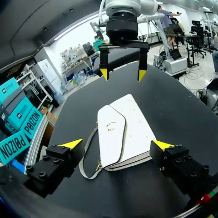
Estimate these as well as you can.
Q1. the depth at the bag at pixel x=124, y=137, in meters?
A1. 0.20 m

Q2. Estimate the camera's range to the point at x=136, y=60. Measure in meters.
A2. 1.01 m

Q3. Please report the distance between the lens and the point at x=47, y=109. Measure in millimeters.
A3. 3313 mm

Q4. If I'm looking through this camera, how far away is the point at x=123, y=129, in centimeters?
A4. 21 cm

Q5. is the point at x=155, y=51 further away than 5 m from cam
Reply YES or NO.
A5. NO

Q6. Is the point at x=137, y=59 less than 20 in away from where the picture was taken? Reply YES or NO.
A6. NO

